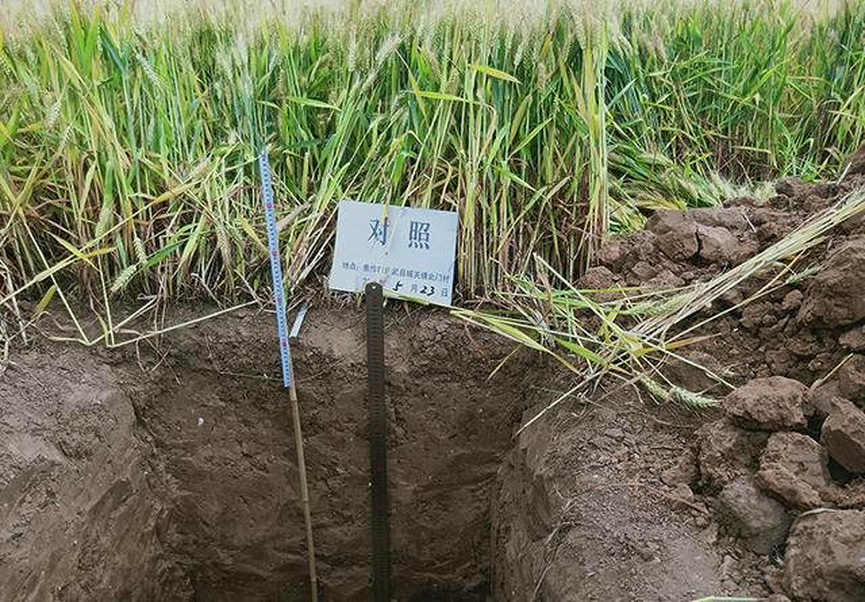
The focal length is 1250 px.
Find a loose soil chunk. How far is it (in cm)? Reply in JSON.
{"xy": [769, 405], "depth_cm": 241.6}
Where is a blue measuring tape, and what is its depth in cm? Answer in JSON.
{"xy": [275, 264], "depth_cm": 295.9}
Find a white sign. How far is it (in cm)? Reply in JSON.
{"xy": [395, 250], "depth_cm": 302.8}
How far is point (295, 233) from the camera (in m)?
3.074
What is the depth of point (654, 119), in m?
3.319
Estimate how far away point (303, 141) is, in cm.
309.9
